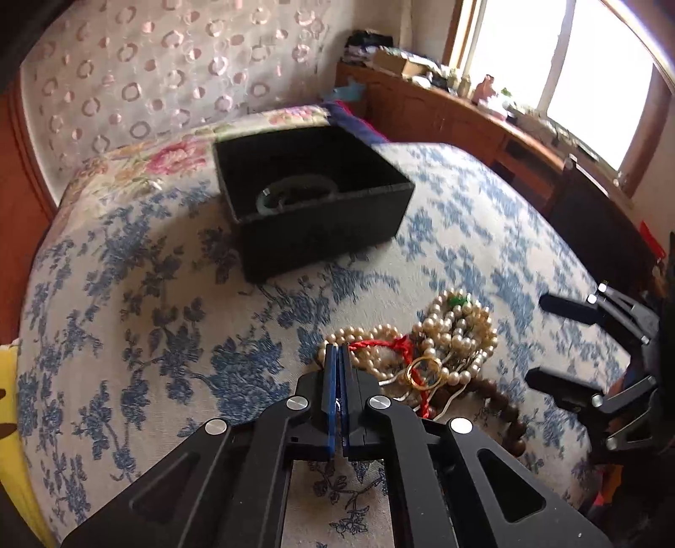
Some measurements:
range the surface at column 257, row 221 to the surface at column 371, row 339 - 4 inches
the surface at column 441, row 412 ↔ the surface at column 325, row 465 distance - 3 inches
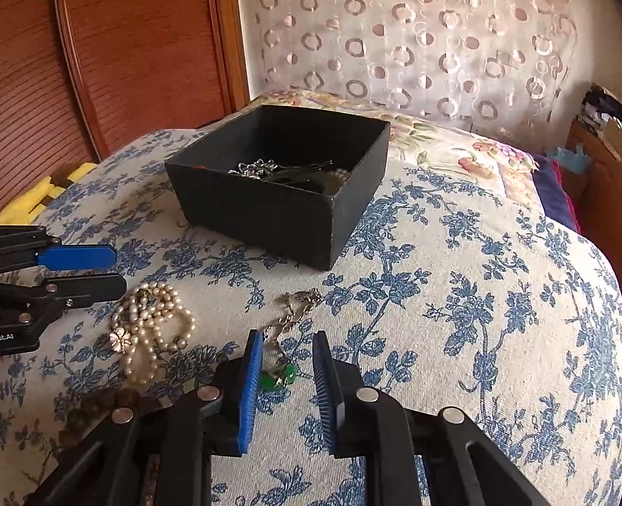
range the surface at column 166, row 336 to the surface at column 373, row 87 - 82 inches
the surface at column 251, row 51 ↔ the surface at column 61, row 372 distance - 95 inches
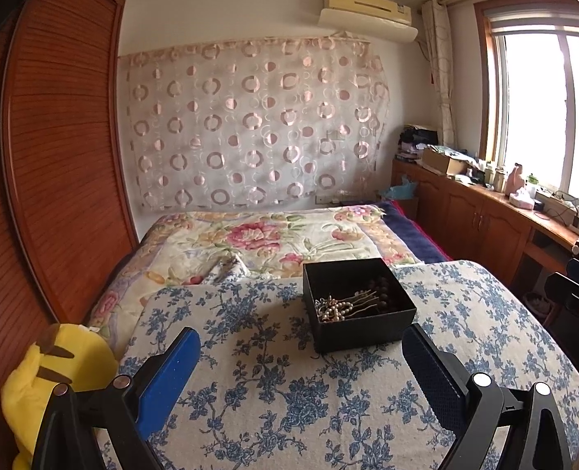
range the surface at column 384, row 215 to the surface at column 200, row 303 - 51 inches
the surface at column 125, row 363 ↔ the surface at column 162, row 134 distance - 80 inches
